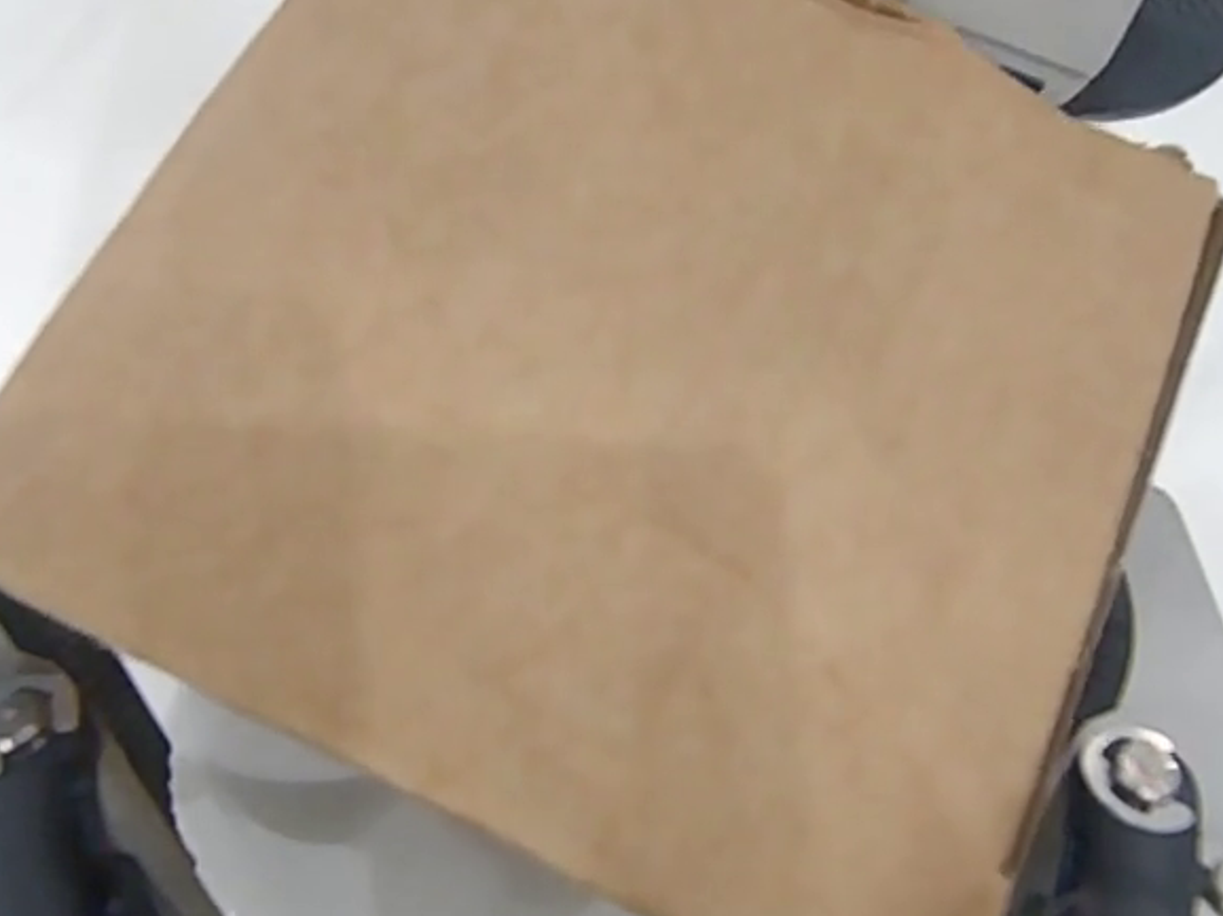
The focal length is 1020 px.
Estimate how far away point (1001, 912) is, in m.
0.074
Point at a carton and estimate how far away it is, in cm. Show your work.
Location: (595, 373)
Opposite edges: (169, 154), (1093, 614)
Apparent size = sqrt((1093 - 169)**2 + (614 - 154)**2) = 1032 px
Actual size ~ 8.1 cm
Distance from the camera = focal length * actual size / apparent size = 1020 * 8.1 / 1032 = 8.0 cm
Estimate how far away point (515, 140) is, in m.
0.081
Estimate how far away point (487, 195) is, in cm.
7.9
